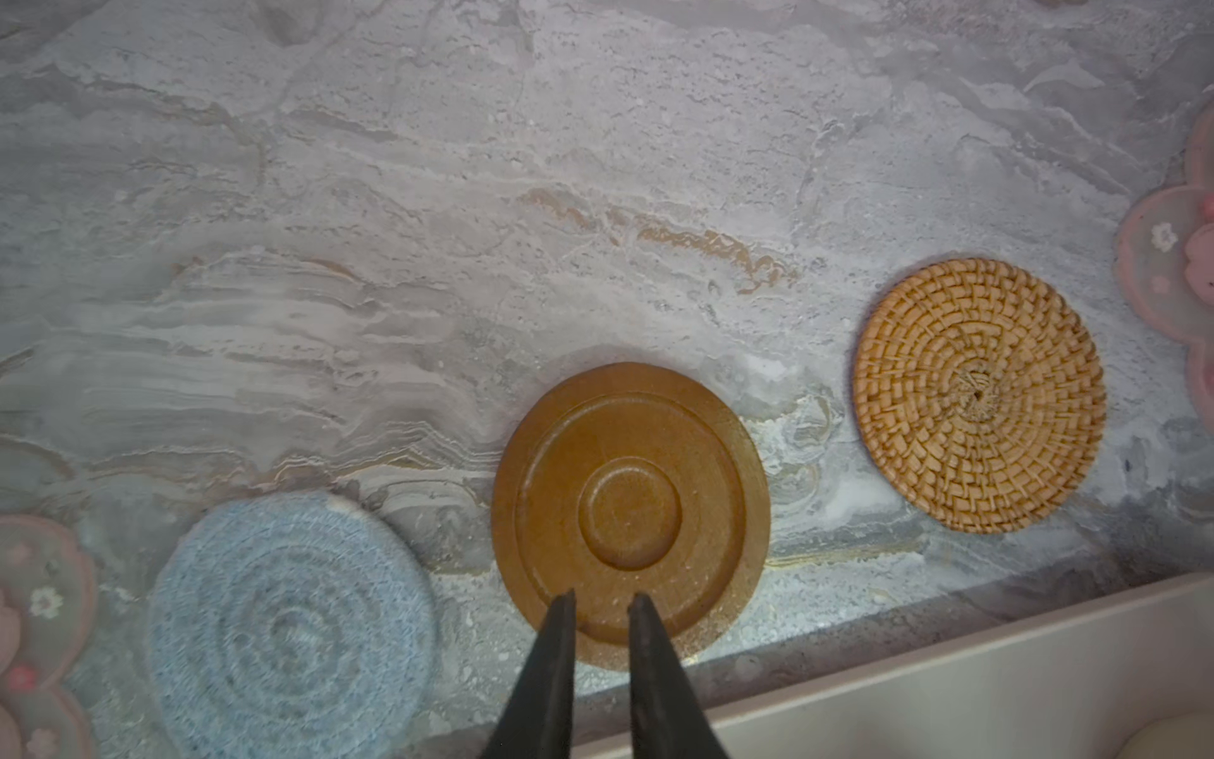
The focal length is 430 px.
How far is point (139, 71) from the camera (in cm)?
18.0
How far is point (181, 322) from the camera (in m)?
0.173
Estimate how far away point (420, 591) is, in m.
0.167
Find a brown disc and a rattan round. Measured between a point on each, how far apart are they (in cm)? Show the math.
Brown disc: at (631, 513), depth: about 17.3 cm
Rattan round: at (979, 394), depth: about 18.1 cm
Gap across the image: about 15.5 cm
Depth gap = 18.1 - 17.3 = 0.8 cm
Total distance = sqrt(gap across the image^2 + depth gap^2) = sqrt(15.5^2 + 0.8^2) = 15.5 cm
